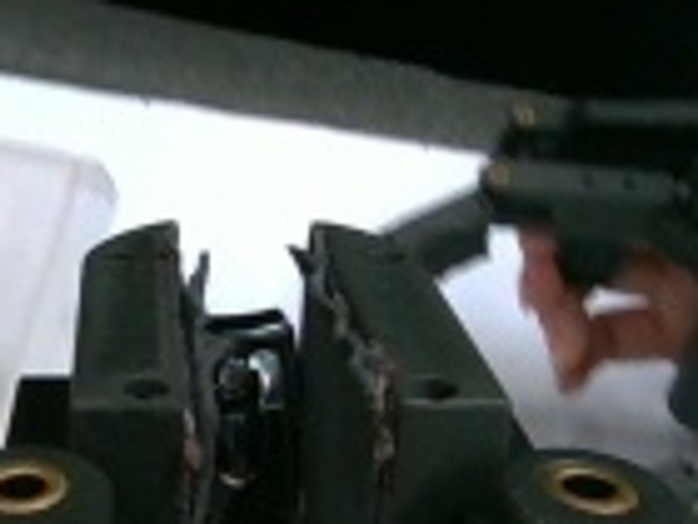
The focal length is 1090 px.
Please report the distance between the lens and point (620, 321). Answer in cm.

36.9 cm

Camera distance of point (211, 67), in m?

1.455 m

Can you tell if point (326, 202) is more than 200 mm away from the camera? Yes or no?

Yes

